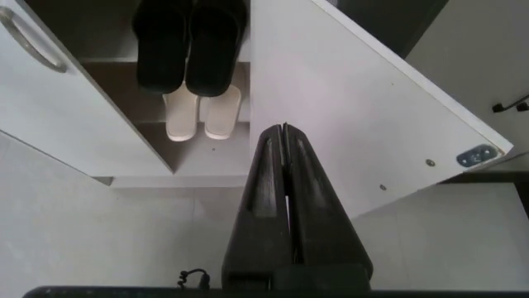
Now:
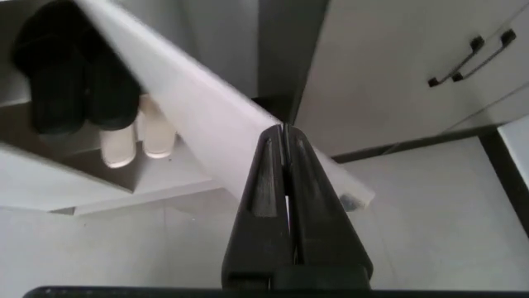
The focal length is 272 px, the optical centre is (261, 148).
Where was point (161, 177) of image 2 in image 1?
[202, 164]
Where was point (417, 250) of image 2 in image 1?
[438, 285]
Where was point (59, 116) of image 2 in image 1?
[163, 74]
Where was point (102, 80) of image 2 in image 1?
[203, 52]
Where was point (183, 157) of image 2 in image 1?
[226, 150]
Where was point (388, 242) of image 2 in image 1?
[409, 271]
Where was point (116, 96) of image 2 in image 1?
[213, 67]
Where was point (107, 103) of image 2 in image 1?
[204, 72]
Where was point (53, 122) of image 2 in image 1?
[157, 78]
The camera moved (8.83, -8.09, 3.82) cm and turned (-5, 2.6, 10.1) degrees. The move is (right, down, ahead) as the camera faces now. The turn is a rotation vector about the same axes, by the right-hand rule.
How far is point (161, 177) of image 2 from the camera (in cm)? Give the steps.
Same point in image 1: (202, 164)
Lens distortion: small
With the camera's turn undone = (202, 164) rotated by (5, -2.6, -10.1) degrees = (191, 152)
Parallax in x = 191 - 161 = 30 px
Pixels from centre = 191 - 261 = -70 px
Depth = (focal length × move right - pixels from centre × move ahead) / parallax = (272 × 8.83 - (-70) × 3.82) / 30 = (2401.76 - (-267.4)) / 30 = 2669.16 / 30 = 89.0 cm
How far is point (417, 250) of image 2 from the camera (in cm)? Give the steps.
Same point in image 1: (438, 285)
Lens distortion: small
With the camera's turn undone = (438, 285) rotated by (5, -2.6, -10.1) degrees = (433, 224)
Parallax in y = 224 - 250 = -26 px
Pixels from centre = 224 - 148 = 76 px
Depth = (focal length × move down - pixels from centre × move ahead) / parallax = (272 × (-8.09) - 76 × 3.82) / (-26) = (-2200.48 - 290.32) / (-26) = -2490.8 / (-26) = 95.8 cm
